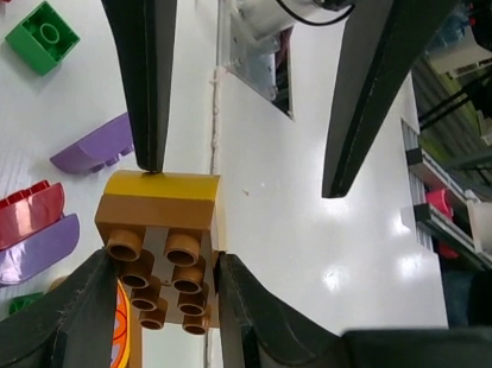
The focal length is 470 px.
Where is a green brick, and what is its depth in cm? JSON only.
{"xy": [43, 39], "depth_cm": 28.6}
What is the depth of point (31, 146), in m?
0.287
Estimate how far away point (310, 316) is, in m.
0.471
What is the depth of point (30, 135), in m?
0.288
